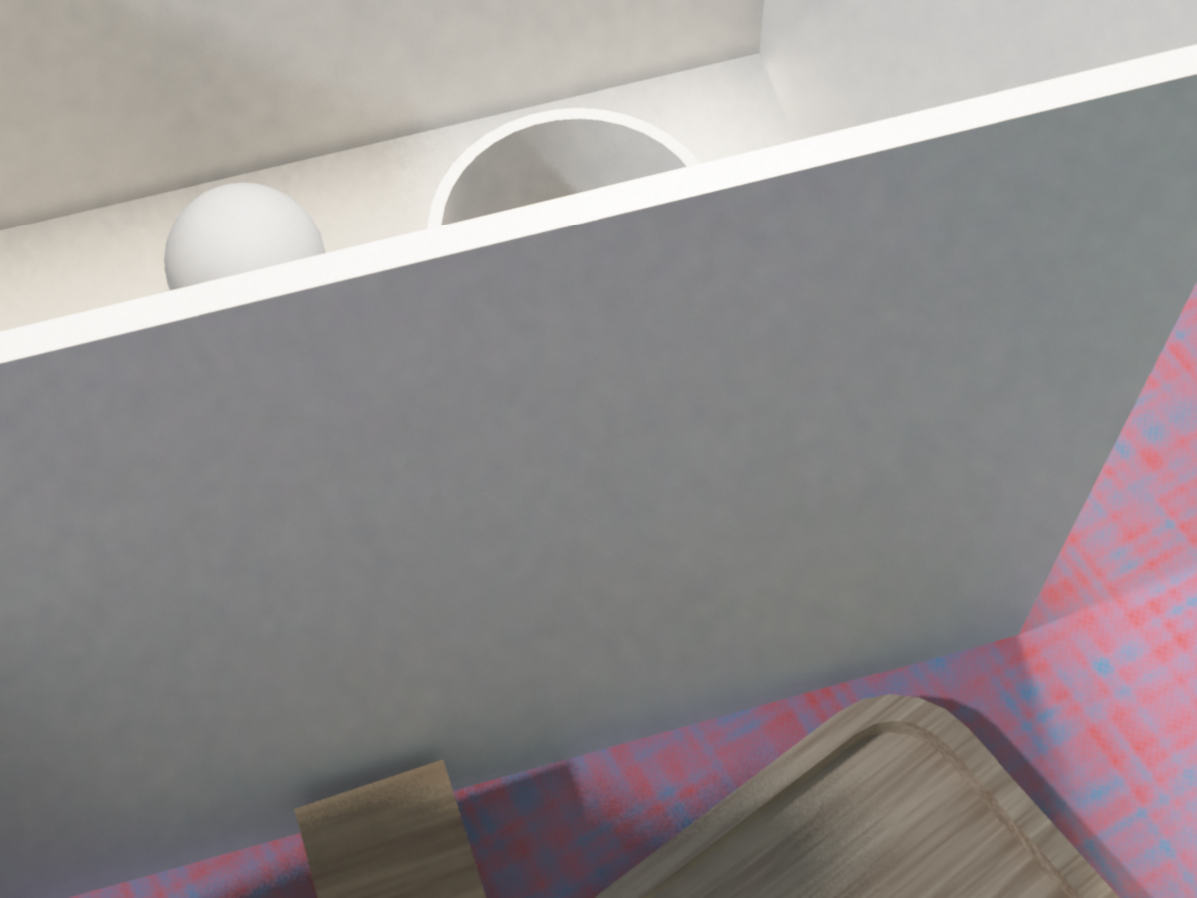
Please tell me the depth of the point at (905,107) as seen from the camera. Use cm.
41.0 centimeters
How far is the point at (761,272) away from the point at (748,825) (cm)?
19.6 centimeters
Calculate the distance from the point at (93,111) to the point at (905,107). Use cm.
21.6 centimeters
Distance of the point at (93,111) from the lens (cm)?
47.1 centimeters
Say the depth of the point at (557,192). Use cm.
44.2 centimeters
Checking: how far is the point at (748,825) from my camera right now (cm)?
41.6 centimeters
